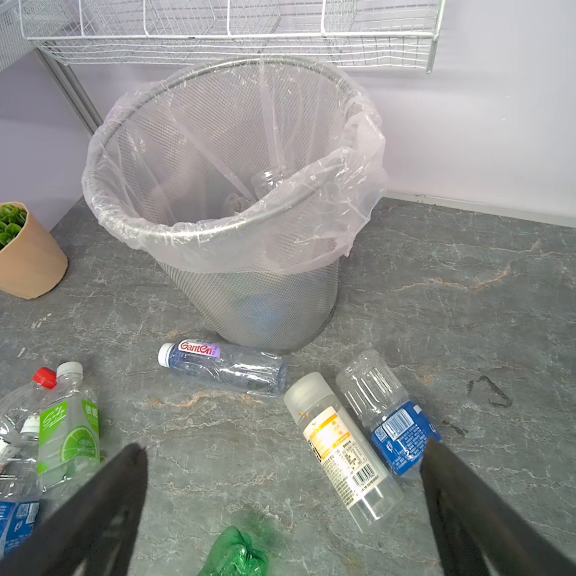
1. To pick up the pale-labelled bottle at 342,449, how wide is it across?
a) 3.3 inches
b) 2.2 inches
b
2. Distance between the pale-labelled bottle at 342,449 and the blue-labelled bottle at 399,431 please
a) 2.5 inches
b) 5.2 inches
a
3. Let me know the depth of the blue-labelled bottle at 399,431.
a) 3.3 inches
b) 6.6 inches
c) 13.6 inches
c
4. Tell me the distance from the camera to the pale-labelled bottle at 342,449.
a) 13.6 inches
b) 7.7 inches
c) 4.4 inches
a
